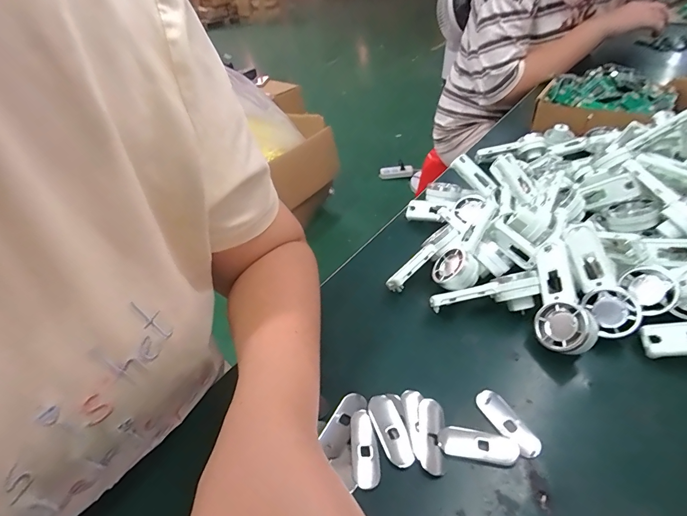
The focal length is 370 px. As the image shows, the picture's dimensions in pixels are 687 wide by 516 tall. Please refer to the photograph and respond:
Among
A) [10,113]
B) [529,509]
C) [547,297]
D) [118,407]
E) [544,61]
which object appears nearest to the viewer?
[10,113]

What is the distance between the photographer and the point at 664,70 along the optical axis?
0.780 metres

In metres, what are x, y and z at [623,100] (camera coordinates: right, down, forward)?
(0.391, -0.220, 0.515)

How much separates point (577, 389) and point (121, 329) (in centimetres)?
31.0

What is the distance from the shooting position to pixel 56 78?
161 mm

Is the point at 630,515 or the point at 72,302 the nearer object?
the point at 72,302

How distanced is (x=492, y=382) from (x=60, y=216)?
29.5cm

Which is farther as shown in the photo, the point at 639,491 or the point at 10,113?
the point at 639,491

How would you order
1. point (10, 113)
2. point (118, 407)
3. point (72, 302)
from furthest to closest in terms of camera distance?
point (118, 407) > point (72, 302) > point (10, 113)

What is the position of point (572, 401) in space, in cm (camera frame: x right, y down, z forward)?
(16.7, 10.5, 27.0)

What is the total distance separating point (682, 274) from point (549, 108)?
1.207ft

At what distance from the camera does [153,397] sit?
21.6 centimetres

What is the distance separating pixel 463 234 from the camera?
1.214 feet

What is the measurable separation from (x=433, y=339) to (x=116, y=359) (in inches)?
9.35

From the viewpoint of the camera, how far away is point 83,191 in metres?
0.174

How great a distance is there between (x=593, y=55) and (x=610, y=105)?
44.6 cm

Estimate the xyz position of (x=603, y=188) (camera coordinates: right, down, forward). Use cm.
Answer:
(26.0, -6.9, 36.9)

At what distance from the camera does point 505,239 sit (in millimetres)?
355

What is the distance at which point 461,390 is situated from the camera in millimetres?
283

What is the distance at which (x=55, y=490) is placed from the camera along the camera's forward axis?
18.7 cm

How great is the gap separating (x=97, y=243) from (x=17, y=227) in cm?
3.0

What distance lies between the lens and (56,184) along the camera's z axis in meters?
0.166

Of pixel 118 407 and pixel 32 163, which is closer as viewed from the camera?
pixel 32 163
